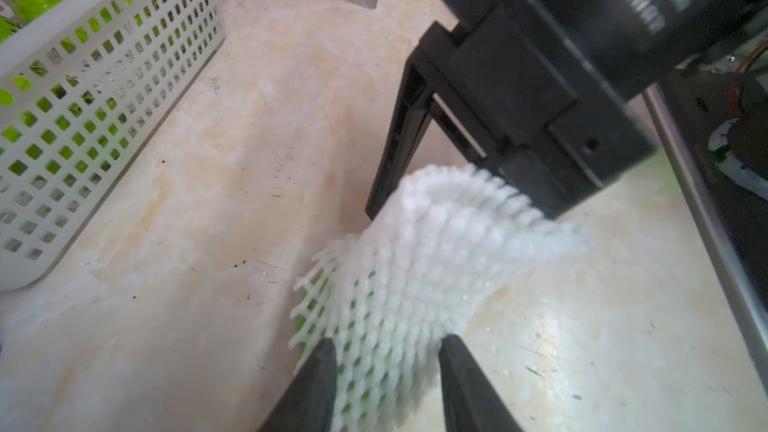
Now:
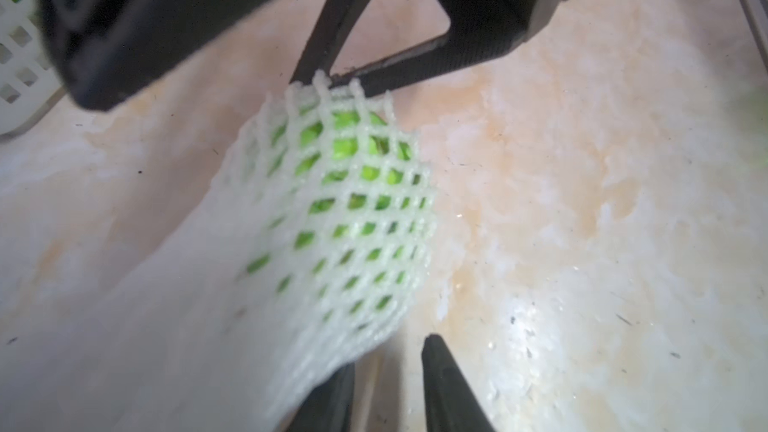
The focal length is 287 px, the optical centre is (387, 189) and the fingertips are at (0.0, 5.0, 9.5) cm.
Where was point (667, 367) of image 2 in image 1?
[571, 410]
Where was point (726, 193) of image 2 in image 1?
[620, 237]
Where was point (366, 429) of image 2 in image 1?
out of view
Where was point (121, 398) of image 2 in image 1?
out of view
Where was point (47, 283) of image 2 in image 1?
[62, 406]
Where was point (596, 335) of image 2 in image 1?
[508, 388]
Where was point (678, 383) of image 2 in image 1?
[583, 423]
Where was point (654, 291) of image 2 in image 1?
[557, 340]
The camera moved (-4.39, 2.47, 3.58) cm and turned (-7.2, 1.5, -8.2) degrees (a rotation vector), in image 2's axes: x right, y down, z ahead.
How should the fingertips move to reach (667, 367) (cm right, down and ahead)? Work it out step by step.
Match in image 1: (571, 410)
Lens distortion: small
With the camera's turn undone = (571, 410) rotated by (7.2, -1.5, 8.2) degrees = (518, 375)
Disparity in x = 518 - 667 = -149 px
Pixels from centre = 518 - 387 = 131 px
Depth = (focal length * move right - pixels from centre * move ahead) / disparity = (287 * (-4.39) - 131 * 3.58) / (-149) = (-1259.93 - 468.98) / (-149) = -1728.91 / (-149) = 11.6 cm
Right of the camera ~ 11.4 cm
Down from the camera ~ 6.8 cm
From the fingertips = (right, down, depth) - fingertips = (11.4, 6.8, 11.6) - (0.0, 5.0, 9.5) = (11.4, 1.8, 2.1) cm
Between the fingers? no
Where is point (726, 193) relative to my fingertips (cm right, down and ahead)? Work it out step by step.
Match in image 1: (620, 237)
Lens distortion: small
With the camera's turn undone = (620, 237) rotated by (7.2, -1.5, 8.2) degrees = (597, 231)
Disparity in x = 597 - 726 = -129 px
Pixels from centre = 597 - 387 = 210 px
Depth = (focal length * move right - pixels from centre * move ahead) / disparity = (287 * (-4.39) - 210 * 3.58) / (-129) = (-1259.93 - 751.8) / (-129) = -2011.73 / (-129) = 15.6 cm
Right of the camera = (x - centre x) * depth / focal length = (726 - 387) * 15.6 / 287 = 18.4 cm
Down from the camera = (y - centre y) * depth / focal length = (193 - 189) * 15.6 / 287 = 0.2 cm
From the fingertips = (right, down, depth) - fingertips = (18.4, 0.2, 15.6) - (0.0, 5.0, 9.5) = (18.4, -4.8, 6.1) cm
Between the fingers? no
